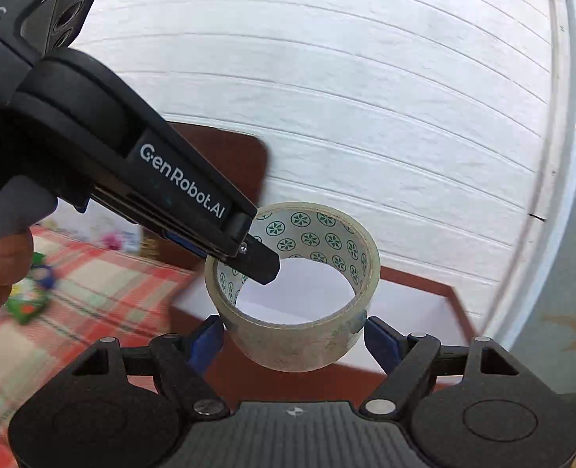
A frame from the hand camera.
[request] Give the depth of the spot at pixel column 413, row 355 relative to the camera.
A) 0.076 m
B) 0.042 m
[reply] A) 0.076 m
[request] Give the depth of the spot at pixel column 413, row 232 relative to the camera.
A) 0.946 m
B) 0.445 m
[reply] B) 0.445 m
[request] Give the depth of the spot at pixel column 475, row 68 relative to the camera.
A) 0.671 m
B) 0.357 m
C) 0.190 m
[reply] B) 0.357 m
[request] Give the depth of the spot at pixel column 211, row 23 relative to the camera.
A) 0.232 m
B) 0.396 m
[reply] B) 0.396 m
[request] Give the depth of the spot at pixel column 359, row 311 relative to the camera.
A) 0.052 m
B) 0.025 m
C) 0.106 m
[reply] C) 0.106 m
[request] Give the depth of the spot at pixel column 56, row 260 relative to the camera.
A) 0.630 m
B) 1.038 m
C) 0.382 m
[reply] C) 0.382 m
